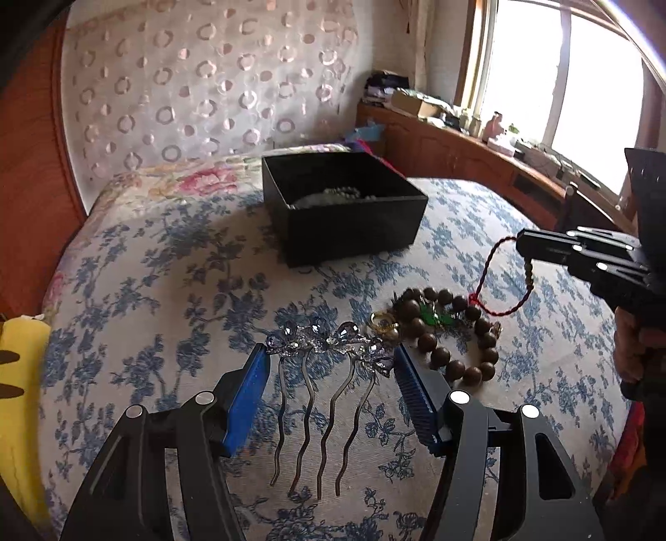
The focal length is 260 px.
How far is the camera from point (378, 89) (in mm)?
1662

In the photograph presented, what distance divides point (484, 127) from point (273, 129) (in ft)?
5.162

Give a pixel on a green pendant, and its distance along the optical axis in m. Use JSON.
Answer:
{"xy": [431, 316], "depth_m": 0.178}

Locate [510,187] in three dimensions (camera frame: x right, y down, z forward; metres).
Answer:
(0.921, -0.495, 1.029)

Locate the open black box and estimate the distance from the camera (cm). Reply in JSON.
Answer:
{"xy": [354, 225], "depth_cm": 19.7}

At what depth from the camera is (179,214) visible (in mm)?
255

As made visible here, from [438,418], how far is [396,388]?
80mm

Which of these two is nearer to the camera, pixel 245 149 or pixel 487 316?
pixel 487 316

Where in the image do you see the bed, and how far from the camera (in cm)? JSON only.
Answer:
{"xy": [174, 266], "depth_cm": 19.8}

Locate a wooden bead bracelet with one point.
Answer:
(457, 332)

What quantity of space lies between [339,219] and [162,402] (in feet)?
0.578

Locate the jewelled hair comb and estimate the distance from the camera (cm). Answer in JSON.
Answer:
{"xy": [328, 345], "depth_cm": 11.9}

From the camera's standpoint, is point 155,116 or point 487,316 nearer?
point 487,316

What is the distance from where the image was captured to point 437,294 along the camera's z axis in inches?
7.50

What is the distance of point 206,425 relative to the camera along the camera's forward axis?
2.45 inches

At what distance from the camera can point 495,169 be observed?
3.507 ft

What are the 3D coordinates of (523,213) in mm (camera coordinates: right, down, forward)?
(992, -364, 1026)

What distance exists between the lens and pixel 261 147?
181.8 centimetres

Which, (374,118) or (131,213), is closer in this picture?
(131,213)

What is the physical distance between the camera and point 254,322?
0.553 ft

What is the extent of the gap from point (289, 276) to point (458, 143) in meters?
1.520

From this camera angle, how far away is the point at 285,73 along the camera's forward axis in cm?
144.3

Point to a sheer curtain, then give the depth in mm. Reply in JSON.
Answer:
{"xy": [200, 83], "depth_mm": 1222}
